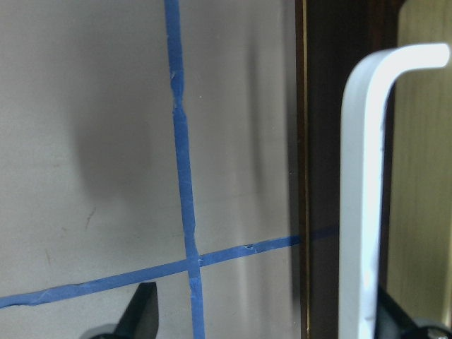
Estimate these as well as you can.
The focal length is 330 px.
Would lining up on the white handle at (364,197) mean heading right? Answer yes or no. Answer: yes
